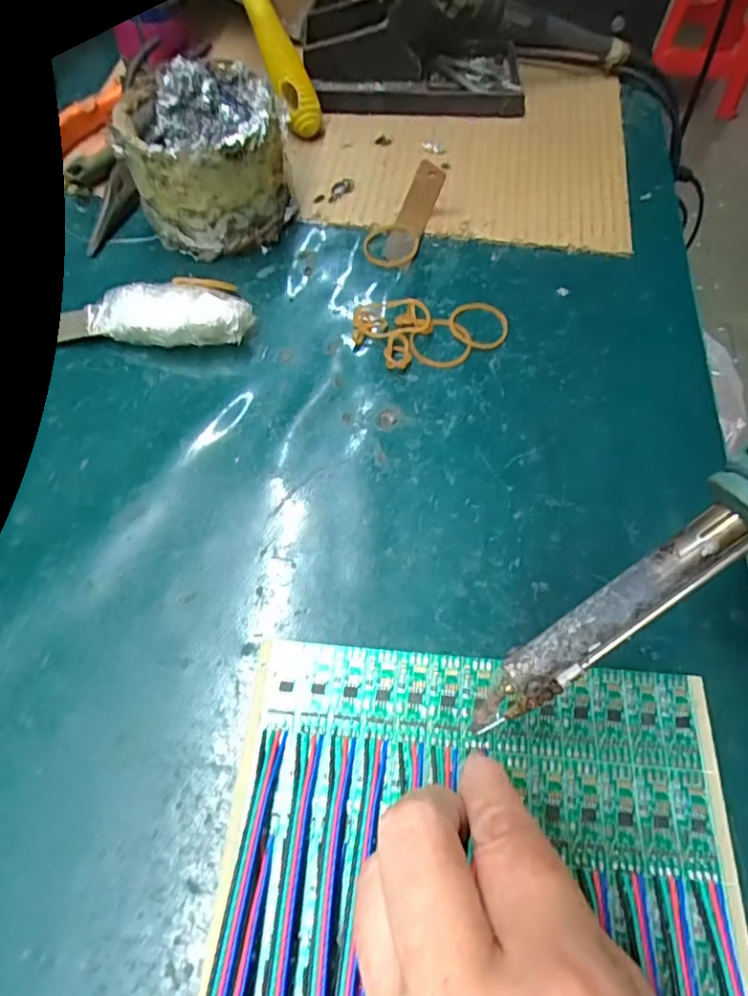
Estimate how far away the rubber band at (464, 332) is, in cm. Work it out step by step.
Edge pixels: (448, 325), (508, 325)
Actual size ≈ 3.2 cm
Size in pixels = 508 - 448 = 60 px
Focal length ≈ 570 px
Depth = focal length * actual size / size in pixels = 570 * 3.2 / 60 = 30.4 cm
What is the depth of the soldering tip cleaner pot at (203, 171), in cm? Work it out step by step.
Edge pixels: (204, 59), (204, 262)
Actual size ≈ 11.0 cm
Size in pixels = 262 - 59 = 203 px
Depth = focal length * actual size / size in pixels = 570 * 11.0 / 203 = 30.9 cm
